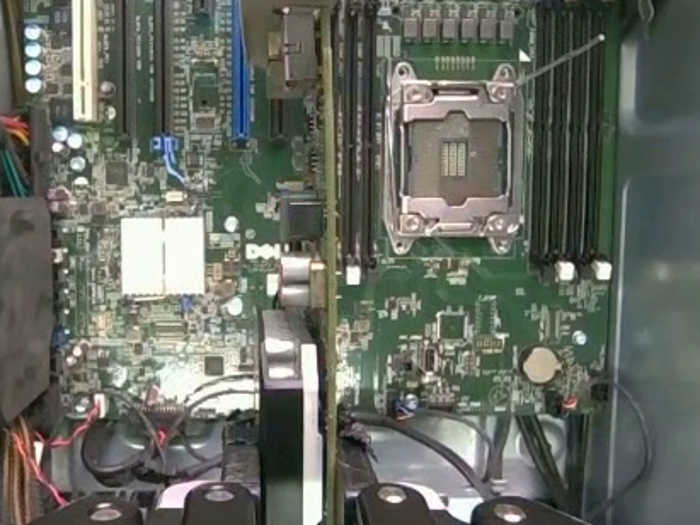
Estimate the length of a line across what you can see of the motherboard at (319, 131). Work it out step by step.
True span ≈ 31.1 cm
Endpoints: (33, 131), (613, 131)
Apparent span = 613 - 33 = 580 px
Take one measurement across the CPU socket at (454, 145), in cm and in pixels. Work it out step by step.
True span ≈ 8.2 cm
Endpoints: (453, 235), (455, 81)
Apparent span = √((455 - 453)² + (235 - 81)²) = 154 px
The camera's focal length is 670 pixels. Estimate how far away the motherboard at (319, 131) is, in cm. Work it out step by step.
Depth = focal length · true span / apparent span = 670 · 31.1 / 580 = 35.9 cm
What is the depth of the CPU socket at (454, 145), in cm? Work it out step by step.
Depth = focal length · true span / apparent span = 670 · 8.2 / 154 = 35.7 cm
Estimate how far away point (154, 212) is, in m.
0.363
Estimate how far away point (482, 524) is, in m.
0.097
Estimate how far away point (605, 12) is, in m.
0.357
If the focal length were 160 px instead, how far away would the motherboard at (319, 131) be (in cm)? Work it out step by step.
Depth = focal length · true span / apparent span = 160 · 31.1 / 580 = 8.6 cm
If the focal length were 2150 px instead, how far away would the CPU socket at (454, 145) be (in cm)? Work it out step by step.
Depth = focal length · true span / apparent span = 2150 · 8.2 / 154 = 114.5 cm
